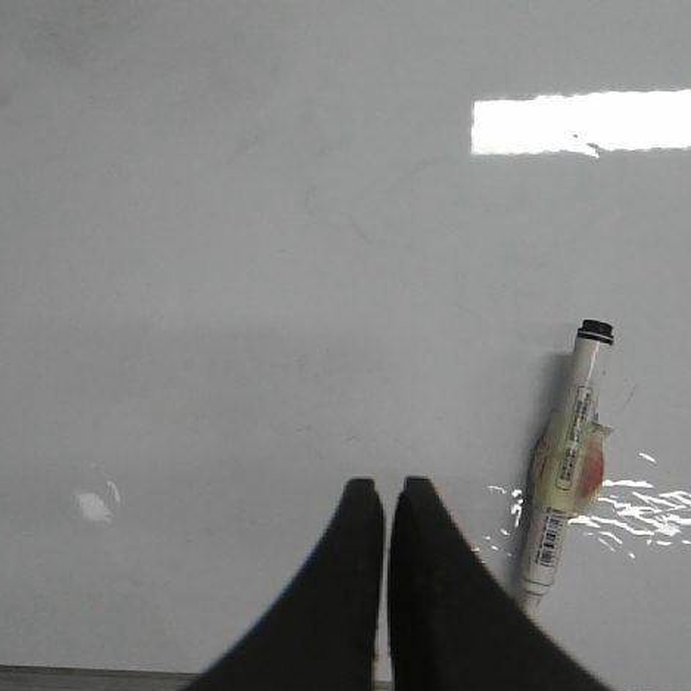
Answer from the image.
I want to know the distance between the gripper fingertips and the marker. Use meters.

About 0.203 m.

